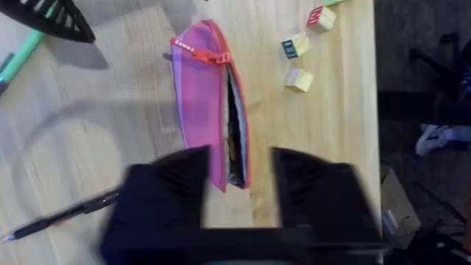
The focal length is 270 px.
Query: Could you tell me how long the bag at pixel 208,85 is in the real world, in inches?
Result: 9 inches.
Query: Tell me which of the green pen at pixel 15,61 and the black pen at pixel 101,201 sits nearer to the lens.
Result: The green pen.
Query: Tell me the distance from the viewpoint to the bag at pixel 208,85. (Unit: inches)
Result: 13 inches.
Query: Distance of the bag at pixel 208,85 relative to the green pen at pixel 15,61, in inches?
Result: 8 inches.
